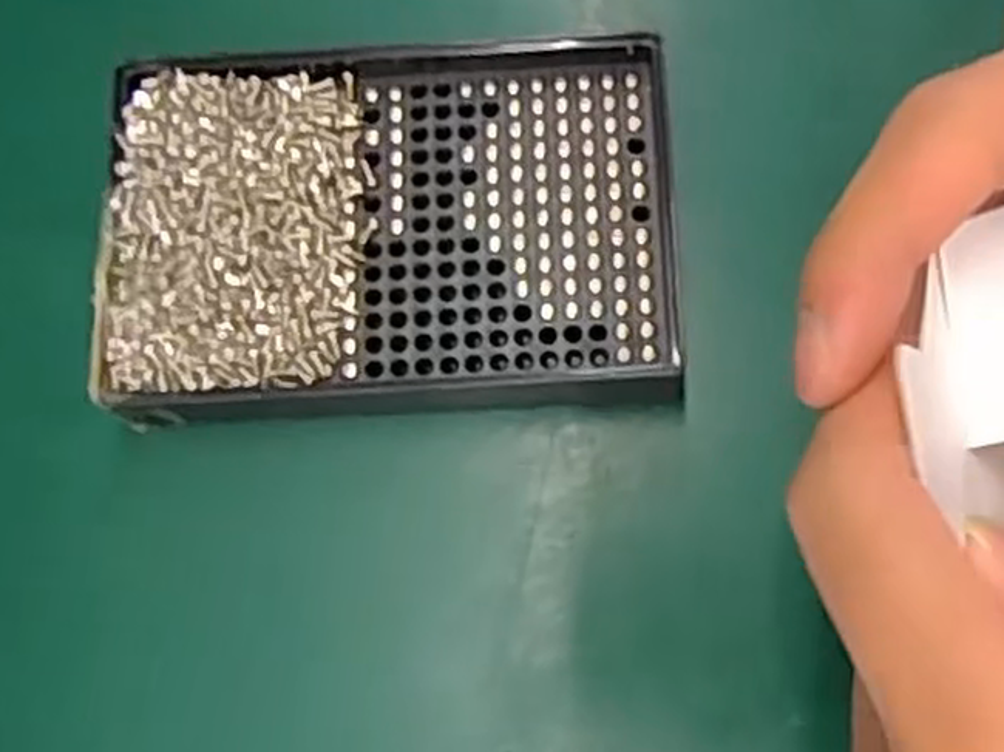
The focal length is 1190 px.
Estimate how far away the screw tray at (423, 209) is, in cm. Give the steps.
Endpoints: (97, 246), (672, 220)
True span ≈ 14.4 cm
Span in the image = √((672 − 97)² + (246 − 220)²) = 576 px
Distance from the camera = focal length × true span / span in the image = 1190 × 14.4 / 576 = 29.8 cm
